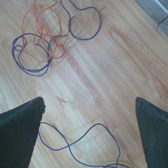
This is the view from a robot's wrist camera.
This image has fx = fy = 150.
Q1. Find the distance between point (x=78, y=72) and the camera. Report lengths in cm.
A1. 28.3 cm

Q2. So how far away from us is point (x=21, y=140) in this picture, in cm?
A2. 10.8 cm

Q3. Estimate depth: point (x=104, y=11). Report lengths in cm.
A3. 26.6 cm

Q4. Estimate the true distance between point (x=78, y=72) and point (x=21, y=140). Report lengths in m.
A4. 0.189 m

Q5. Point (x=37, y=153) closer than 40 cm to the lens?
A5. yes

